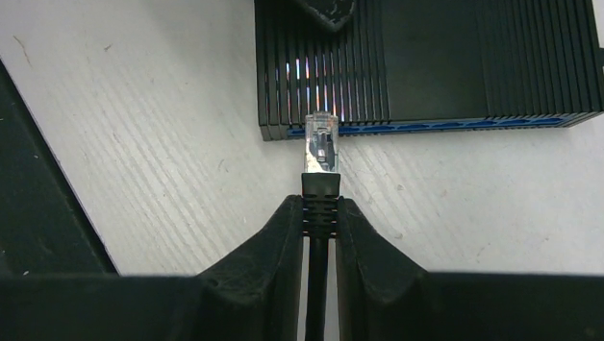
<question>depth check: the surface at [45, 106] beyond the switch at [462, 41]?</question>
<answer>Yes.</answer>
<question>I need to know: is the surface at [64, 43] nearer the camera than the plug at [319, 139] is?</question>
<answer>No.</answer>
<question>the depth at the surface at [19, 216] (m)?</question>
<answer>Approx. 0.180 m.</answer>
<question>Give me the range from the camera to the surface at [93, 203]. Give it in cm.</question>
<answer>Approx. 18.1 cm.</answer>
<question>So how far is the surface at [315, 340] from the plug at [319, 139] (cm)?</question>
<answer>Approx. 6.6 cm.</answer>
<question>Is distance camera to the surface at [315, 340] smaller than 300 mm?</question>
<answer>Yes.</answer>
